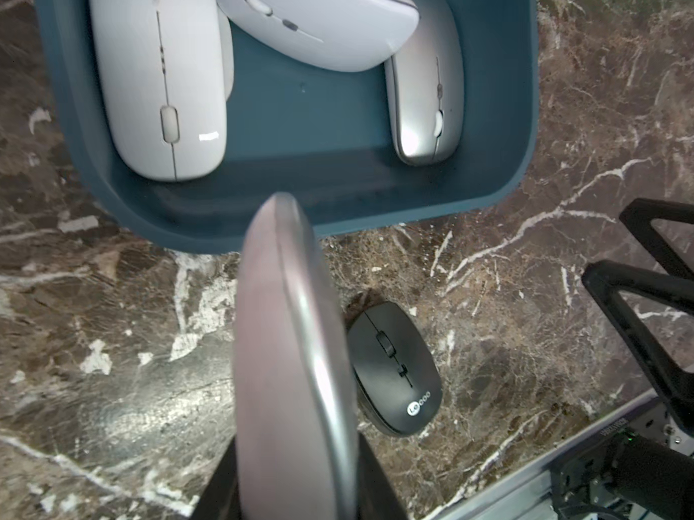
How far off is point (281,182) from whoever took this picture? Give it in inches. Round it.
8 inches
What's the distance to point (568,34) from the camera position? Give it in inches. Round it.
13 inches
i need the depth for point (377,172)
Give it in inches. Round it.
9 inches
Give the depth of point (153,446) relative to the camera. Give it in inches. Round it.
7 inches
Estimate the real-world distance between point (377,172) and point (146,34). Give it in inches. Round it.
6 inches
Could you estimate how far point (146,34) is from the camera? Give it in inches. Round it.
5 inches
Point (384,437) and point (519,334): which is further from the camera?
point (519,334)
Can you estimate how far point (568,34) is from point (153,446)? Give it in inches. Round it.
18 inches
